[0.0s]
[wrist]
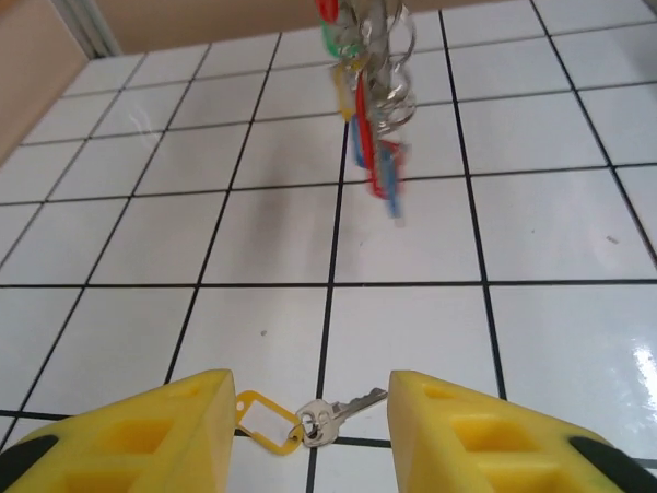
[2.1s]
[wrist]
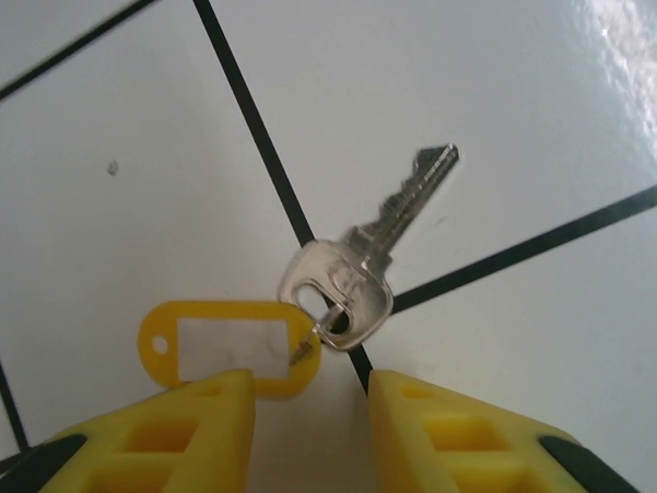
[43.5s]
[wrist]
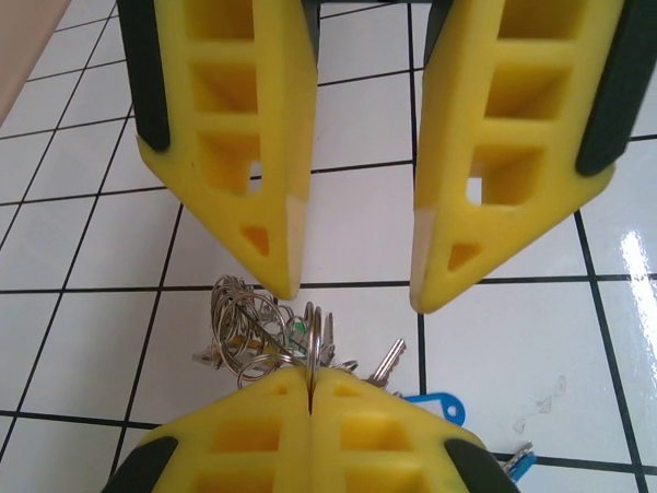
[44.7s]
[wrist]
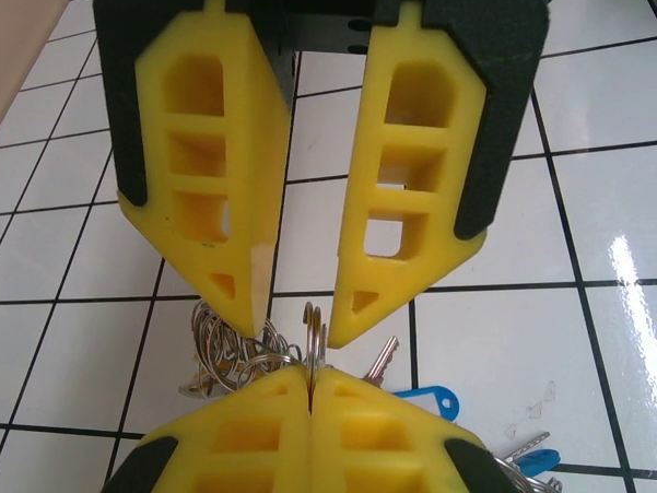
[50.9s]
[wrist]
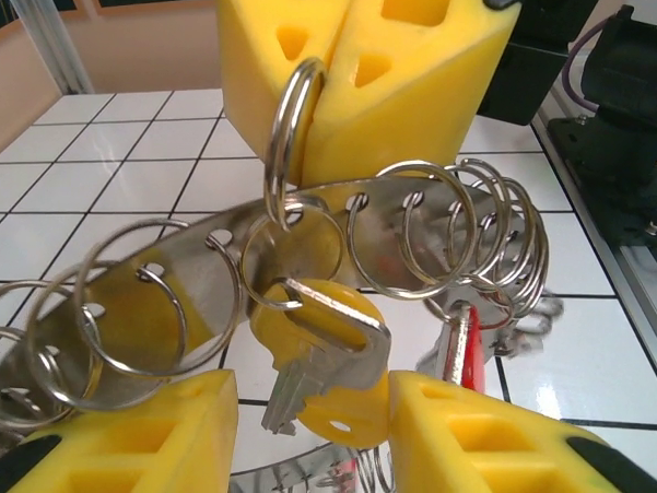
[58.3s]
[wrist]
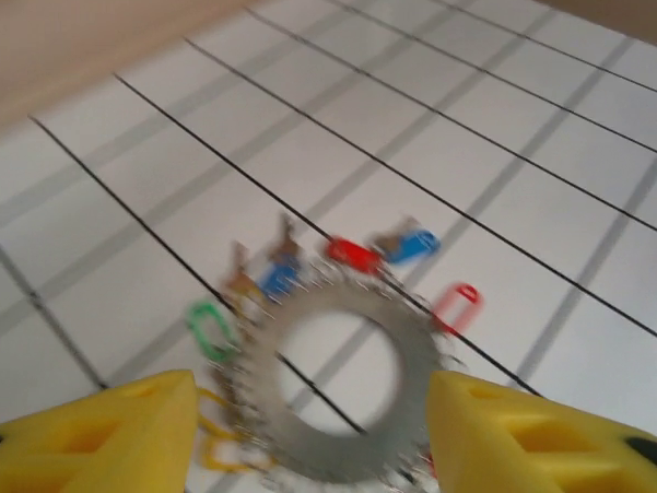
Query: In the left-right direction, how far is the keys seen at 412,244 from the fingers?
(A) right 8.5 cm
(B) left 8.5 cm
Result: A
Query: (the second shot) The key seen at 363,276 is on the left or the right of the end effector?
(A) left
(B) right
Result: B
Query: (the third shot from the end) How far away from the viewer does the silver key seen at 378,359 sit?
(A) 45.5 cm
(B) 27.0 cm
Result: B
